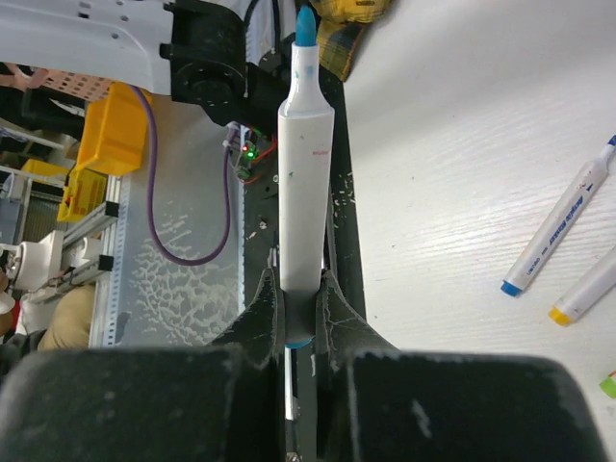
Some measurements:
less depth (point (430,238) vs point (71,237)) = point (430,238)
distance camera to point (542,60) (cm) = 25.7
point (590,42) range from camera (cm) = 24.0
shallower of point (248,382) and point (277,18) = point (248,382)
